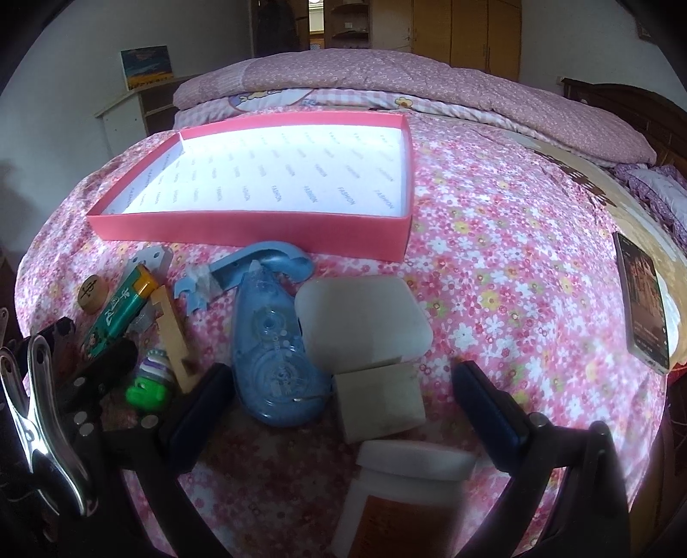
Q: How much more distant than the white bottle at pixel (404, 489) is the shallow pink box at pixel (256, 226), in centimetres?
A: 7.9 cm.
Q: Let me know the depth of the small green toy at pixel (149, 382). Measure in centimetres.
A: 8.8 cm.
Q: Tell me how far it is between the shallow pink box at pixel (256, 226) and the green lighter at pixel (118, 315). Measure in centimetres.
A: 9.9 cm.
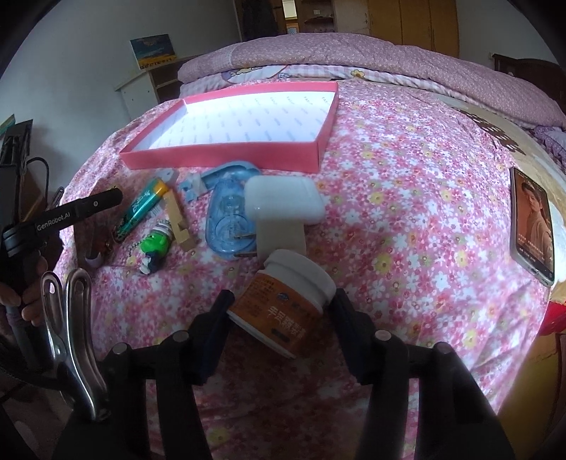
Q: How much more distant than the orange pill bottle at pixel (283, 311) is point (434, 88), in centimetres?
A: 42.3 cm.
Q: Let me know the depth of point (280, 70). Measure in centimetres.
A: 64.3 cm.
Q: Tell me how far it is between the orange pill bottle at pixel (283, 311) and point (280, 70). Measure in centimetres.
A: 85.9 cm.
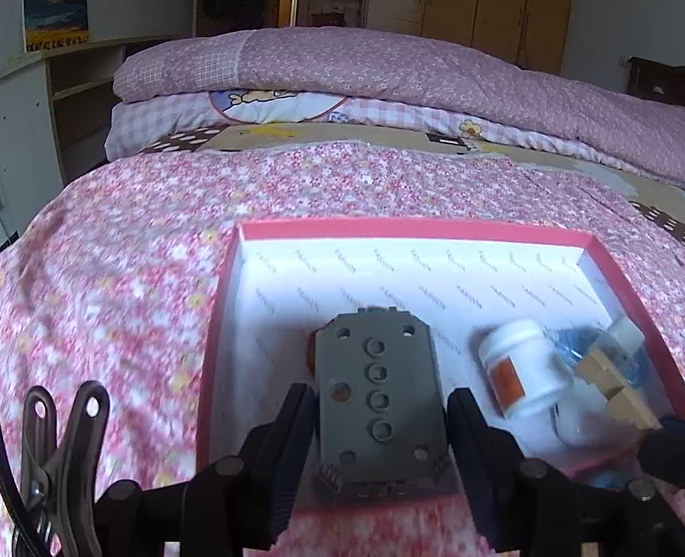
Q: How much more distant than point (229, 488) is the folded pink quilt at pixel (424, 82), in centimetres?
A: 59.3 cm.
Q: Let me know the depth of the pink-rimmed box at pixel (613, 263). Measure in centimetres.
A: 23.8 cm.
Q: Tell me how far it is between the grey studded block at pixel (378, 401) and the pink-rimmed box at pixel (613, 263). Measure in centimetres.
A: 24.1 cm.
